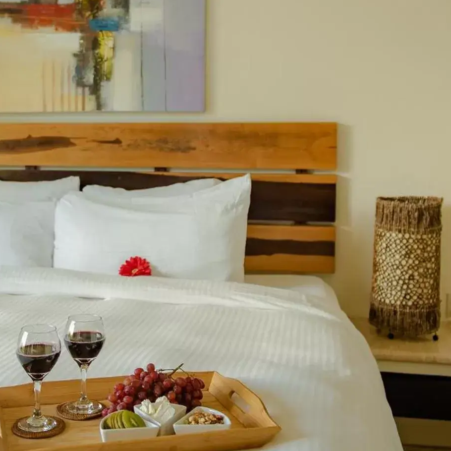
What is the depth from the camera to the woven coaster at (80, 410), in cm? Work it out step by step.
Edges: (56, 408), (104, 408)
True size across the view ≈ 9.5 cm
Size in pixels = 104 - 56 = 48 px
Focal length ≈ 720 px
Depth = focal length · true size / size in pixels = 720 · 9.5 / 48 = 142.5 cm
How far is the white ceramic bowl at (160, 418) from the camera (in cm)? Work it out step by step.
Edges: (133, 410), (186, 410)
True size across the view ≈ 9.6 cm
Size in pixels = 186 - 133 = 53 px
Depth = focal length · true size / size in pixels = 720 · 9.6 / 53 = 130.4 cm
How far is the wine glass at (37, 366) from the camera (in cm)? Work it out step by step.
Edges: (39, 324), (38, 438)
True size across the view ≈ 21.4 cm
Size in pixels = √((39 - 38)² + (438 - 324)²) = 114 px
Depth = focal length · true size / size in pixels = 720 · 21.4 / 114 = 135.2 cm
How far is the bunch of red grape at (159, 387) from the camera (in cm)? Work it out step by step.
Edges: (113, 389), (205, 386)
True size across the view ≈ 17.5 cm
Size in pixels = √((205 - 113)² + (389 - 386)²) = 92 px
Depth = focal length · true size / size in pixels = 720 · 17.5 / 92 = 137.0 cm
